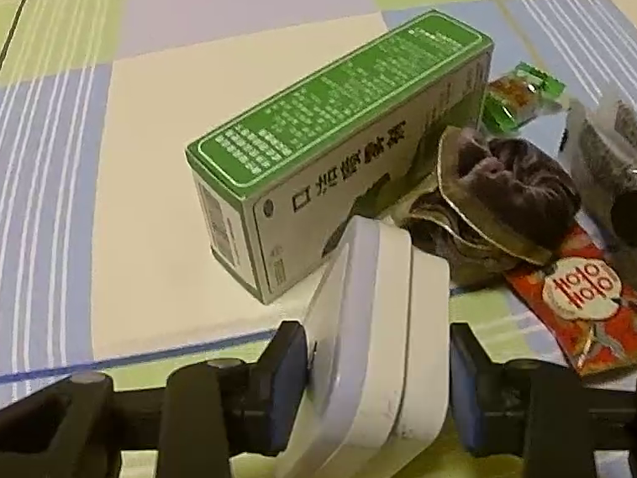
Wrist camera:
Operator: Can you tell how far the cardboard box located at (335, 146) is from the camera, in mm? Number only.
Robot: 192
